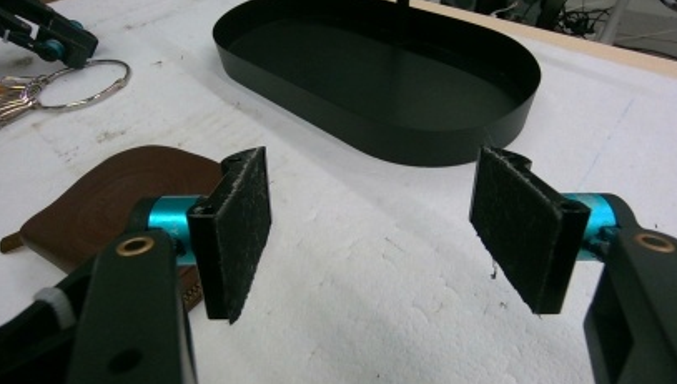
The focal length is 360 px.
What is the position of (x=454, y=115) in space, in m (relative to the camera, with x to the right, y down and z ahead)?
(0.085, -0.056, 0.264)

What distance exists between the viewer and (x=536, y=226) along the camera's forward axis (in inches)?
3.09

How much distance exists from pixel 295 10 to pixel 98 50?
8.49 inches

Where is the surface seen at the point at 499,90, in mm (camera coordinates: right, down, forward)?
(126, -79, 281)

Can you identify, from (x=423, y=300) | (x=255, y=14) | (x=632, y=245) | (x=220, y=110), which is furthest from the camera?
(x=255, y=14)

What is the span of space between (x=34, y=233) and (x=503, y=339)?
0.232 meters

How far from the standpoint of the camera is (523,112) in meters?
0.220

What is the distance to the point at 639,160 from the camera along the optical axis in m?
0.221

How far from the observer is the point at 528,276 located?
0.083 metres

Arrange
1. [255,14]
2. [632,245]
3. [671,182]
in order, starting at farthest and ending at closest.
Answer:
[255,14]
[671,182]
[632,245]

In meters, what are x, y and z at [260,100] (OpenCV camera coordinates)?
(-0.064, -0.075, 0.297)

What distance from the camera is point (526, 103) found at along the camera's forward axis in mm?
217

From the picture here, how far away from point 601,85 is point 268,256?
11.10 inches

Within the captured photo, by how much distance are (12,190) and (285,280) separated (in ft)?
0.686

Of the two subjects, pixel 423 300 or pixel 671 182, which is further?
pixel 671 182

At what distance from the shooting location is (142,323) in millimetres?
53

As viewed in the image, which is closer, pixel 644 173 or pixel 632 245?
pixel 632 245

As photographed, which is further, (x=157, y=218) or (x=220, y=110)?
(x=220, y=110)

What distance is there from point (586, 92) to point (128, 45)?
0.441 meters

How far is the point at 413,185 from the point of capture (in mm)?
221

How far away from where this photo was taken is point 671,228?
186mm

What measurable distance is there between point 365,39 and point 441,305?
0.281 m

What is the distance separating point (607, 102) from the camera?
0.859 feet
